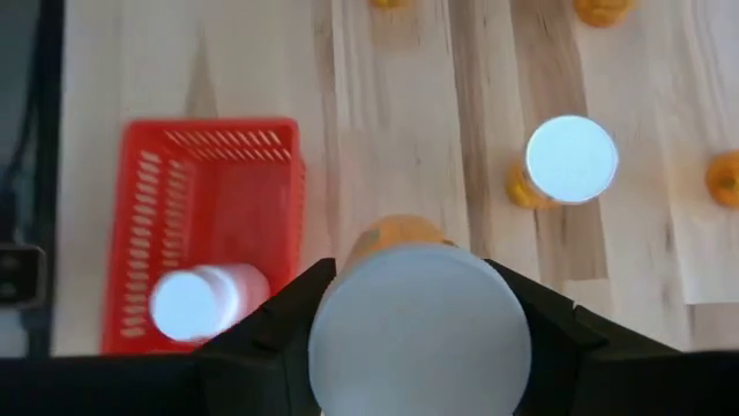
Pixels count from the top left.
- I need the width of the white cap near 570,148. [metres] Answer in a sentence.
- Edge to edge, the white cap near 570,148 spans 0.046 meters.
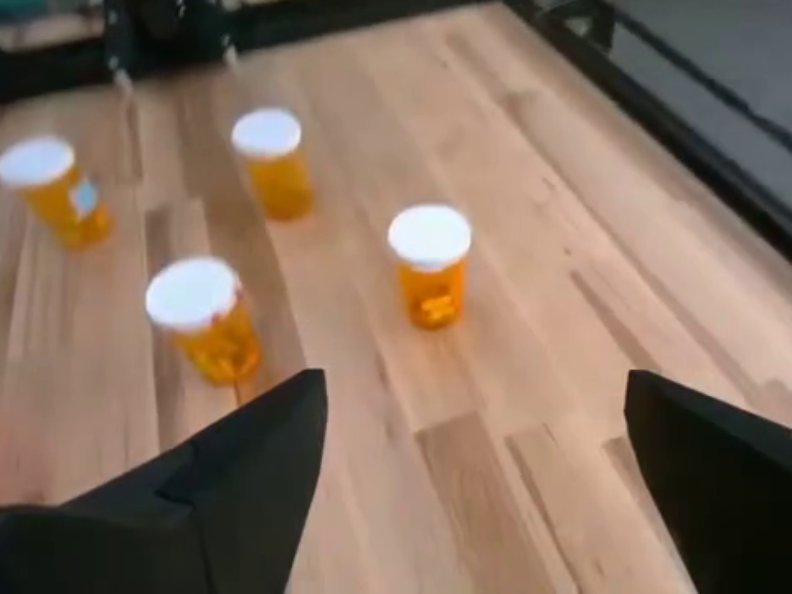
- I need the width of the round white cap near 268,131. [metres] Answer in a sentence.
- Edge to edge, the round white cap near 268,131 spans 0.045 meters.
